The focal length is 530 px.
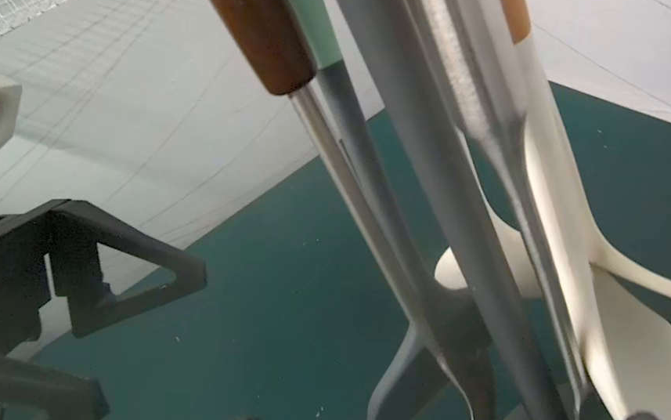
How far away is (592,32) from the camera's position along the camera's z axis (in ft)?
1.816

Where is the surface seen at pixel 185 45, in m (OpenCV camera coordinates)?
(-0.186, -0.200, 0.708)

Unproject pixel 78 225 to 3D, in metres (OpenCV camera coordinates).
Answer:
(-0.121, 0.005, 0.287)

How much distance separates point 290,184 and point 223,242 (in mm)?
115

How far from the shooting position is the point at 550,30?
0.613 m

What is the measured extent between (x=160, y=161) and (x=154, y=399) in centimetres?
29.8

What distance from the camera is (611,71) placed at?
56.1 cm

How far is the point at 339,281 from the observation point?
1.874 feet

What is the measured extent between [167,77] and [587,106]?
0.536 m

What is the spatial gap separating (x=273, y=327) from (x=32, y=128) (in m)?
0.371

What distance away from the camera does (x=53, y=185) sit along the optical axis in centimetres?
71.9

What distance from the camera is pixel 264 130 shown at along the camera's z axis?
78.8cm

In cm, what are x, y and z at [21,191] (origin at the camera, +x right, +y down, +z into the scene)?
(-36.3, -2.6, 70.9)

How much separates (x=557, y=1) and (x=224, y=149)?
0.486 m

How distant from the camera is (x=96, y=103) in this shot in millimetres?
698

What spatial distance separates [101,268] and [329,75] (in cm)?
19.4

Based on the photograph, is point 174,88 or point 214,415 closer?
point 214,415

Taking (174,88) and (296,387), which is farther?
(174,88)

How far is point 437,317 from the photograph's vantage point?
0.747 ft

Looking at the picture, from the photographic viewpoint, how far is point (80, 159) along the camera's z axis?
28.27 inches
